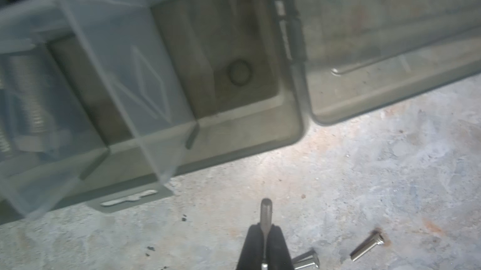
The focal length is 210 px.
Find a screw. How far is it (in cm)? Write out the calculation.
Pixel: (376, 240)
Edges: (351, 254), (382, 236)
Apparent size = sqrt((382 - 351)^2 + (254 - 236)^2) = 36 px
Physical size: about 3.4 cm
Distance from the camera = focal length * physical size / apparent size = 210 * 3.4 / 36 = 19.8 cm
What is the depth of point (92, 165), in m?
0.130
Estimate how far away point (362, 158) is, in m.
0.157
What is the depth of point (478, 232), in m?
0.189
